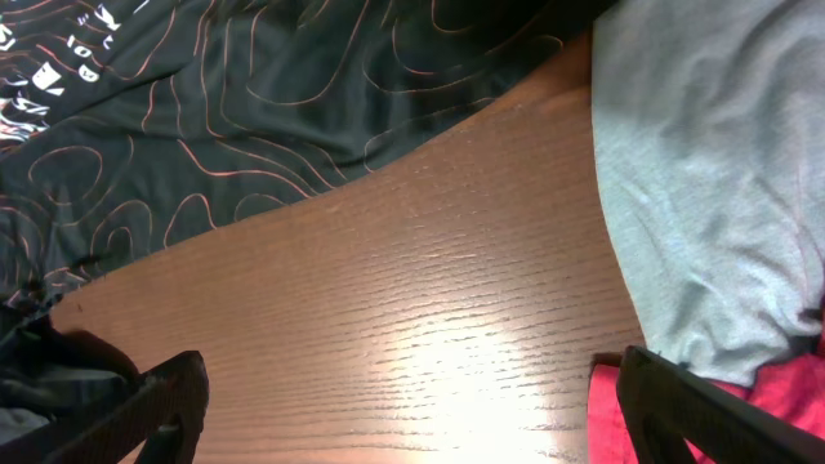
Prompt: Would a gripper starting at the right edge of the image have less or more risk of hitting the light blue garment at 709,65 than one at the left edge?
Options: more | less
Response: more

Prompt: If this picture were projected onto a translucent screen, which side would the dark garment at 196,110 be on for someone watching from behind it: left or right?
Options: left | right
Response: right

